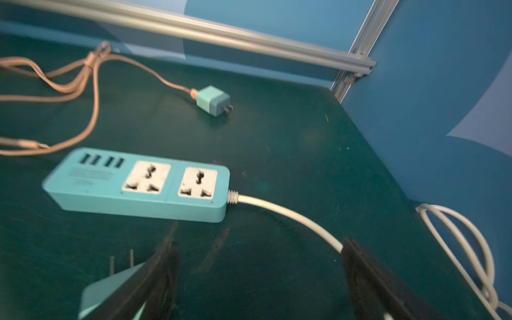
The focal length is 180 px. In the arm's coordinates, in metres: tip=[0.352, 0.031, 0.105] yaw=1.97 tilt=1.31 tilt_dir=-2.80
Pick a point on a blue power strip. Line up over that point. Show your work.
Blue power strip: at (138, 185)
Spot straight below the gripper: (234, 297)
Error right in the image ≈ -0.107 m
Error up in the image ≈ 0.072 m
Image right, in the arm's axes = (cos(yaw), sin(yaw)) = (cos(1.97), sin(1.97)) = (-0.389, 0.921)
Image up, in the arm's axes = (-sin(yaw), cos(yaw)) = (-0.921, -0.389)
Move = error right · image right + error up · image up = -0.107 · (-0.389, 0.921) + 0.072 · (-0.921, -0.389) = (-0.025, -0.127) m
Target = tip + move = (0.352, 0.031) + (-0.025, -0.127) = (0.327, -0.096) m
Length of the move = √((-0.025)² + (-0.127)²) = 0.129 m
Lined up before the move (within 0.02 m)? 0.129 ≥ 0.02, so no
